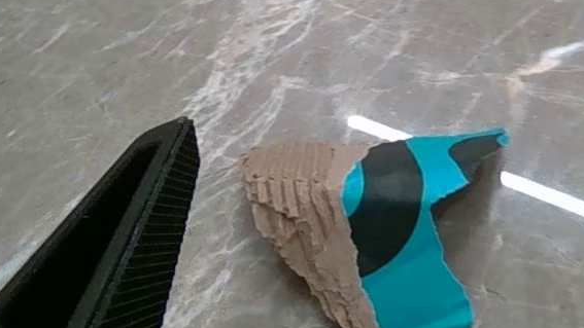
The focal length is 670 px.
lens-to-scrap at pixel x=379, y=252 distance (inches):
6.1
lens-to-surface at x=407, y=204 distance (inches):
6.1
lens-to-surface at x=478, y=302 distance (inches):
6.7
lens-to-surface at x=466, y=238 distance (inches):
7.3
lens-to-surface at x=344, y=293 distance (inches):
6.3
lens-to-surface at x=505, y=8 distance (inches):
9.7
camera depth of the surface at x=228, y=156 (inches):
8.7
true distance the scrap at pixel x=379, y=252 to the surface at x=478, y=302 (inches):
1.4
